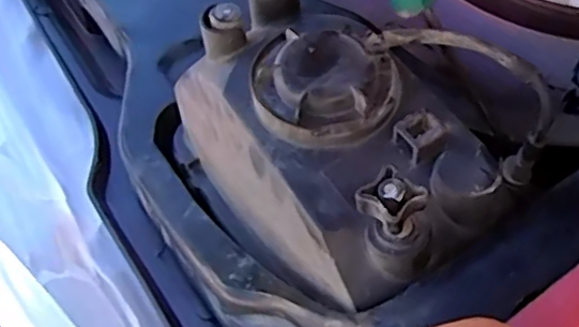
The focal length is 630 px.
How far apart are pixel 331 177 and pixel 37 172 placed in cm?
30.8

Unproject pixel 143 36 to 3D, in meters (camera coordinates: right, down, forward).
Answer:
(-0.111, -0.097, 0.486)

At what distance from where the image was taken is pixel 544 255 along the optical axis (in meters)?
0.228

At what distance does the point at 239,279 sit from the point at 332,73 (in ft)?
0.377

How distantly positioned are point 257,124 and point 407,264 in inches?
3.52

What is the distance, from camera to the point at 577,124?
31.4cm

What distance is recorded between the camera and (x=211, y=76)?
0.306 m

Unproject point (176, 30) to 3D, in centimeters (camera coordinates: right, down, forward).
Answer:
(-8.8, -10.3, 49.2)

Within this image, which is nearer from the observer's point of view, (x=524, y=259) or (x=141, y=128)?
(x=524, y=259)

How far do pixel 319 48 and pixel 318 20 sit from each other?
0.207ft

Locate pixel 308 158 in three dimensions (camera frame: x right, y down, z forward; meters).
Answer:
(0.008, -0.002, 0.263)

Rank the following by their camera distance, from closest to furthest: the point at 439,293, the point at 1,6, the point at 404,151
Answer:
the point at 439,293 → the point at 404,151 → the point at 1,6

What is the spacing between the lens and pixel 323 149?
0.265m

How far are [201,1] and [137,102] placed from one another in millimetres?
117

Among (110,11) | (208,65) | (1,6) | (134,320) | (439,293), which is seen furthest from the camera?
(1,6)

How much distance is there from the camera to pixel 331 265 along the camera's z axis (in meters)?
0.244

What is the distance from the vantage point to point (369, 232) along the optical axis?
24.2 cm

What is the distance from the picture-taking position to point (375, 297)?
243 millimetres

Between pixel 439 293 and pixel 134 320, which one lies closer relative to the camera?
pixel 439 293

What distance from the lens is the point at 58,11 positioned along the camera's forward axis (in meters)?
0.618

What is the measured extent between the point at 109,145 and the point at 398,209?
0.308 meters

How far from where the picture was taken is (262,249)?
0.340 metres

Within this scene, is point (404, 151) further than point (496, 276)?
Yes
